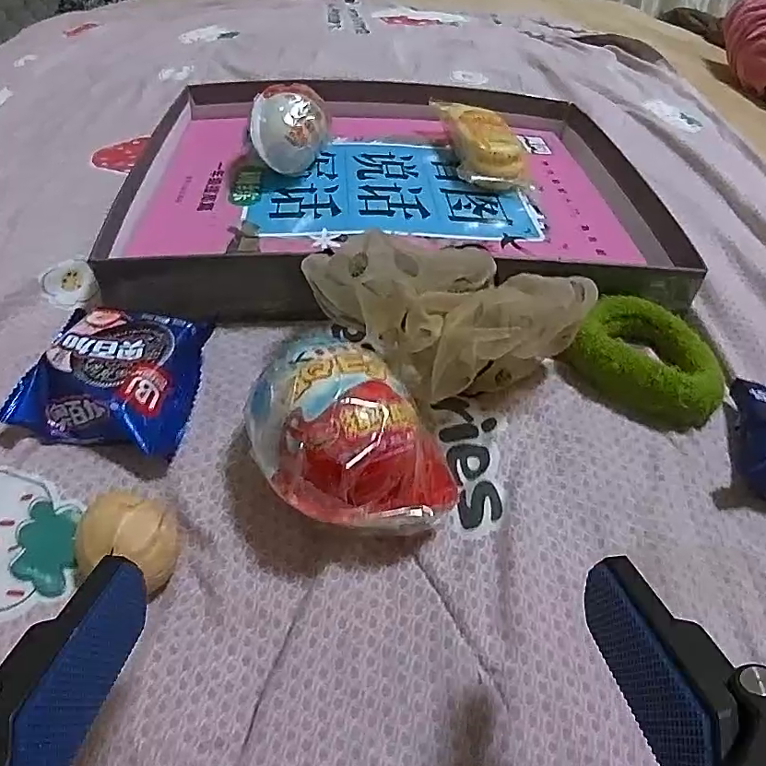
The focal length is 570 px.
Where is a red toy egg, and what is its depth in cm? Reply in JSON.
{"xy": [348, 438], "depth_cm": 15.6}
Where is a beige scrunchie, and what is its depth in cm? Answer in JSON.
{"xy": [454, 316], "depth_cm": 18.1}
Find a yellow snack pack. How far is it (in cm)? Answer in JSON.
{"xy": [484, 141], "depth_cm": 32.1}
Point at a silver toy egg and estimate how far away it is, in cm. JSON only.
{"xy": [290, 127], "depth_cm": 30.1}
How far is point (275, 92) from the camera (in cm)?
30.9
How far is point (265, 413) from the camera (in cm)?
17.0
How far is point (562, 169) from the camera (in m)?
0.367
